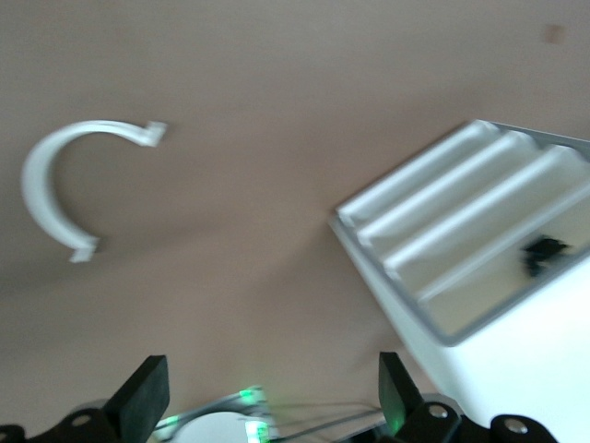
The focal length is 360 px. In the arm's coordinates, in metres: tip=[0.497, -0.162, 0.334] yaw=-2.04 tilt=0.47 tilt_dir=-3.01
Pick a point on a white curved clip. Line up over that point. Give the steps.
White curved clip: at (43, 208)
Going straight down, the gripper lands at: (214, 159)
Gap right in the image ≈ -0.199 m
Gap up in the image ≈ -0.030 m
Image right, in the arm's axes = (cos(yaw), sin(yaw)) = (cos(-2.04), sin(-2.04)) = (-0.452, -0.892)
Image up, in the arm's axes = (-sin(yaw), cos(yaw)) = (0.892, -0.452)
Move = gap right × image right + gap up × image up = -0.199 × (-0.452, -0.892) + (-0.030) × (0.892, -0.452) = (0.063, 0.191) m
Target = tip + move = (0.497, -0.162) + (0.063, 0.191) = (0.560, 0.029) m
Length of the move = √(0.063² + 0.191²) = 0.201 m
Lined up already (within 0.02 m)? 0.201 ≥ 0.02, so no
